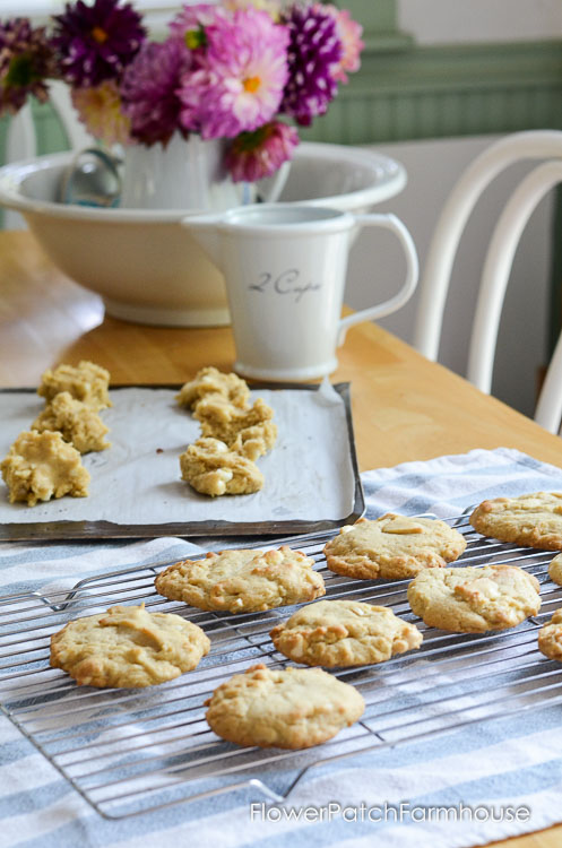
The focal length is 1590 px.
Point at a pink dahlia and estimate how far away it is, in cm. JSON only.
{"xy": [236, 76], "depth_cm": 131.6}
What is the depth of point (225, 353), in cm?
142.5
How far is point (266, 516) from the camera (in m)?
1.116
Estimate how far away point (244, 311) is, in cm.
134.1
